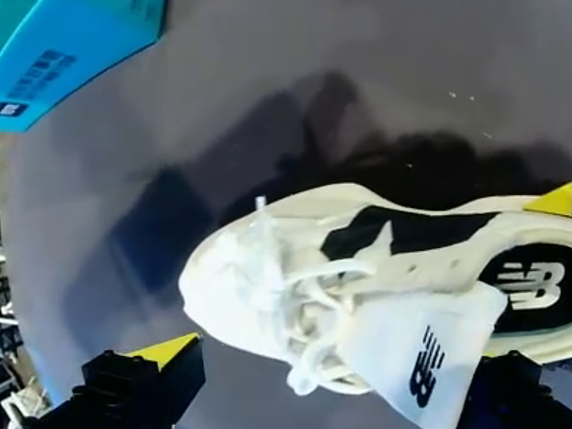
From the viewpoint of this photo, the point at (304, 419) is 23.9 cm away.
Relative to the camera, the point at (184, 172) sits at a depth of 25.1 cm.
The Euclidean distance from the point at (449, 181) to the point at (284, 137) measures 12.2 cm.
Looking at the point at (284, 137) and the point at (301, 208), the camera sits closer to the point at (301, 208).
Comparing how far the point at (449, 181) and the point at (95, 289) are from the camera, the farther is the point at (95, 289).
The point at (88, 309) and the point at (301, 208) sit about 34.3 cm from each other.
